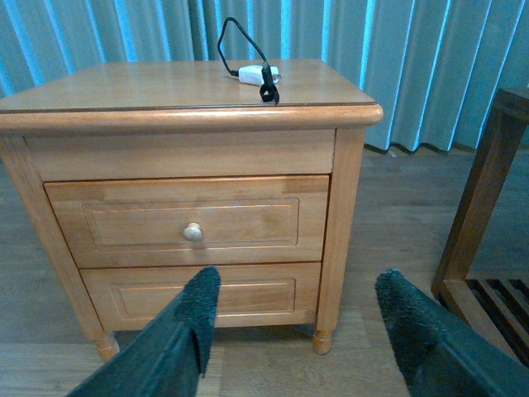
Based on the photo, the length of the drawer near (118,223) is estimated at 365 millimeters.
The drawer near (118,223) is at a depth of 450 millimeters.
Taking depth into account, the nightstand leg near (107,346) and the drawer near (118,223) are 290 millimeters apart.
